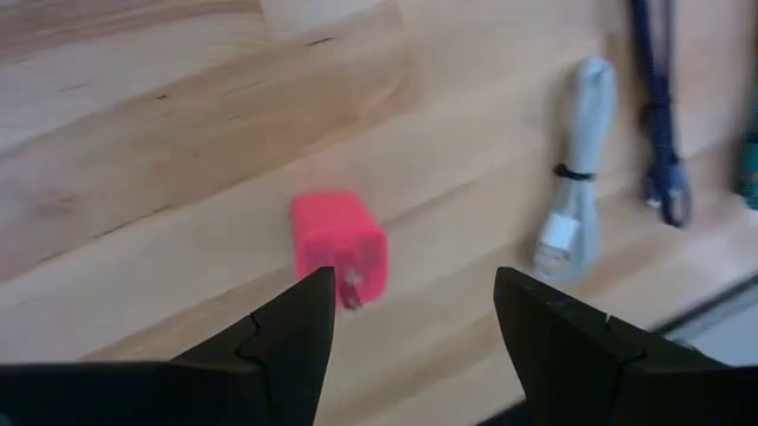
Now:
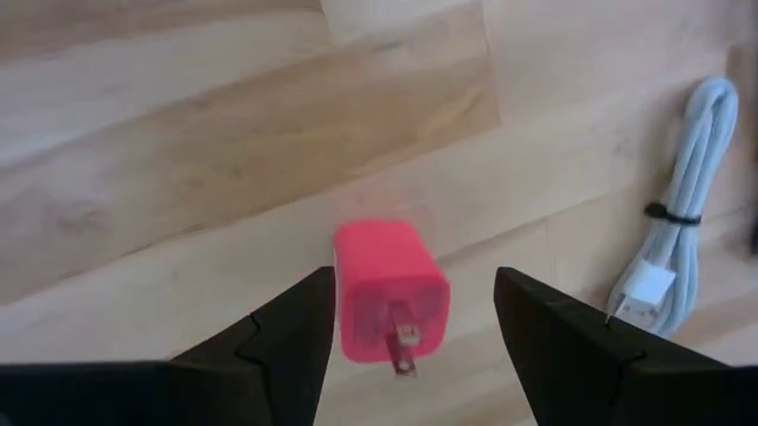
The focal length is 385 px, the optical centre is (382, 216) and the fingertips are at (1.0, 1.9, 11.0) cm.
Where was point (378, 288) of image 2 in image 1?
[326, 242]
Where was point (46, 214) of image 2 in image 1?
[23, 203]
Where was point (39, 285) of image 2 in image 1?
[21, 269]
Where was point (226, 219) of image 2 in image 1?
[193, 197]
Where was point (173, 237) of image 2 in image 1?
[145, 216]
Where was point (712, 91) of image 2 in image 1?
[592, 69]
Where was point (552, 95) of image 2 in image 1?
[465, 78]
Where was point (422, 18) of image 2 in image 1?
[349, 16]
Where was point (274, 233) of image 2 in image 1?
[236, 208]
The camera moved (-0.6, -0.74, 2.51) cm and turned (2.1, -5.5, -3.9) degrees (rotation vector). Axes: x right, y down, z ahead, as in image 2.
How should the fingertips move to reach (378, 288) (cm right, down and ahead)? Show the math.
Match in image 1: (326, 242)
Lens distortion: small
Without the rotation = (326, 242) rotated by (-2.1, 5.5, 3.9) degrees = (361, 253)
Disparity in y = 253 - 288 = -35 px
Pixels from centre = 253 - 216 = 37 px
Depth = (focal length * move down - pixels from centre * move ahead) / disparity = (385 * (-0.74) - 37 * 2.51) / (-35) = (-284.9 - 92.87) / (-35) = -377.77 / (-35) = 10.8 cm
Right of the camera = (x - centre x) * depth / focal length = (378 - 382) * 10.8 / 385 = -0.1 cm
Down from the camera = (y - centre y) * depth / focal length = (288 - 216) * 10.8 / 385 = 2.0 cm
Offset = (right, down, depth) - fingertips = (-0.1, 2.0, 10.8) - (1.0, 1.9, 11.0) = (-1.1, 0.1, -0.2) cm
Is that point where the fingertips would close? yes
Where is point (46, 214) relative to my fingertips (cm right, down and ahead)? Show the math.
Match in image 1: (23, 203)
Lens distortion: small
Without the rotation = (23, 203) rotated by (-2.1, 5.5, 3.9) degrees = (88, 196)
Disparity in x = 88 - 46 = 42 px
Pixels from centre = 88 - 382 = -294 px
Depth = (focal length * move right - pixels from centre * move ahead) / disparity = (385 * (-0.6) - (-294) * 2.51) / 42 = (-231 - (-737.94)) / 42 = 506.94 / 42 = 12.1 cm
Right of the camera = (x - centre x) * depth / focal length = (46 - 382) * 12.1 / 385 = -10.6 cm
Down from the camera = (y - centre y) * depth / focal length = (214 - 216) * 12.1 / 385 = -0.1 cm
Offset = (right, down, depth) - fingertips = (-10.6, -0.1, 12.1) - (1.0, 1.9, 11.0) = (-11.6, -2.0, 1.1) cm
Is that point where the fingertips would close? no
